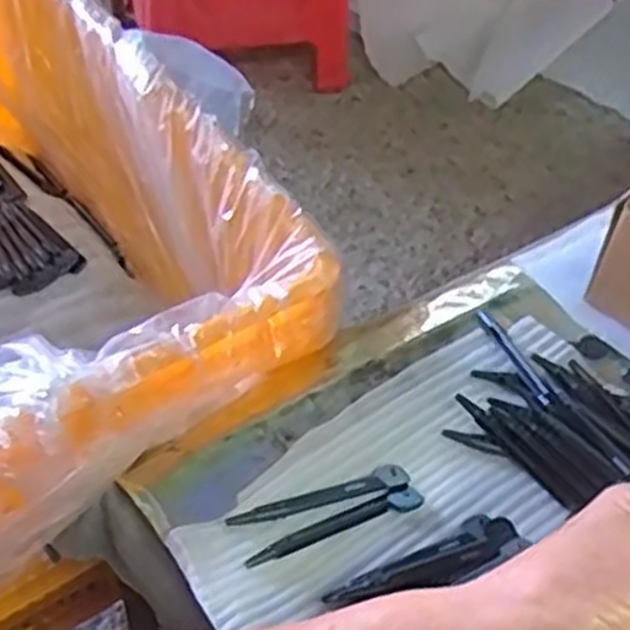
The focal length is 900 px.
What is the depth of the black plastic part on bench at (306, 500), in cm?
45.9
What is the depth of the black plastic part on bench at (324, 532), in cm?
44.9
